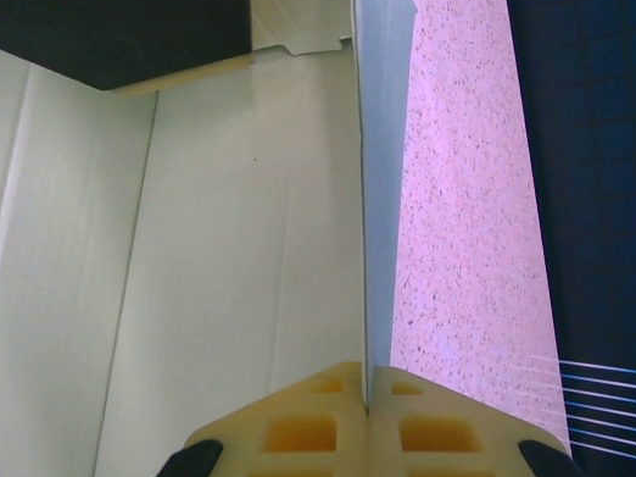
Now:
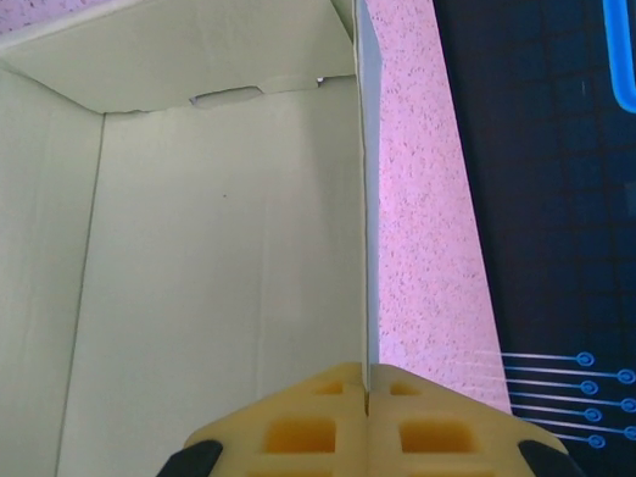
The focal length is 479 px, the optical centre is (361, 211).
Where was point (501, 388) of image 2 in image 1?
[557, 396]
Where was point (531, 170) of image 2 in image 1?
[602, 170]
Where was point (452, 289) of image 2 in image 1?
[511, 288]
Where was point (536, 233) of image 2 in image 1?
[604, 237]
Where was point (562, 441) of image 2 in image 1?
[620, 458]
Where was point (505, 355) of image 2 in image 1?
[562, 362]
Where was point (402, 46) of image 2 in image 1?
[472, 38]
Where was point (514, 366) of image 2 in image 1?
[572, 375]
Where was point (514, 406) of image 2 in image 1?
[570, 417]
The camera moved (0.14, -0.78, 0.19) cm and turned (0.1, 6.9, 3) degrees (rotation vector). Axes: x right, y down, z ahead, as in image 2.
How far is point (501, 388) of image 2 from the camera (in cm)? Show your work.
Match in image 1: (557, 396)
Lens distortion: small
With the camera's turn undone = (557, 396) rotated by (-0.1, -6.9, -3) degrees = (502, 381)
Parallax in y = 381 − 388 = -7 px, too small to triangulate
Depth by eye ≈ 53.8 cm
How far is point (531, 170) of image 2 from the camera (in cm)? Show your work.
Match in image 1: (602, 170)
Lens distortion: small
With the camera's turn undone = (602, 170) rotated by (-0.1, -6.9, -3) degrees = (531, 162)
Parallax in y = 162 − 170 = -8 px, too small to triangulate
Depth by eye ≈ 48.8 cm
